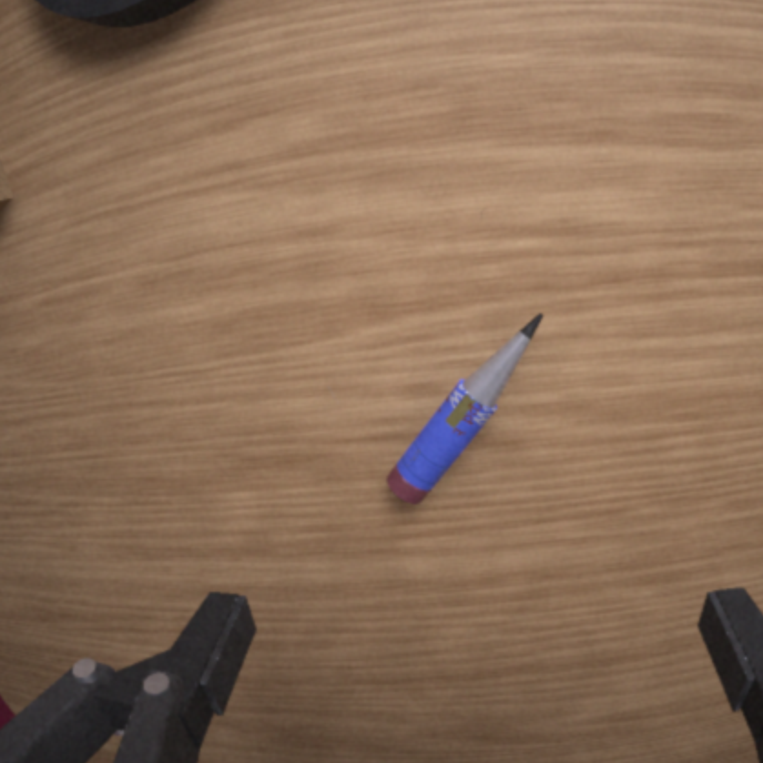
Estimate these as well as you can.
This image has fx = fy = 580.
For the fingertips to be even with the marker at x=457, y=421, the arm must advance 11.3 centimetres.
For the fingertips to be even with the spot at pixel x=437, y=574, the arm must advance 13.0 centimetres.
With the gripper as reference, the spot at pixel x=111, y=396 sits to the left.
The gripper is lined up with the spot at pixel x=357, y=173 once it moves 4.2 centimetres left and 7.7 centimetres up.
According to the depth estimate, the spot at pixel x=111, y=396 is 22.7 centimetres from the camera.
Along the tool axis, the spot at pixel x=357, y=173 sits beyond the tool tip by 13.1 centimetres.
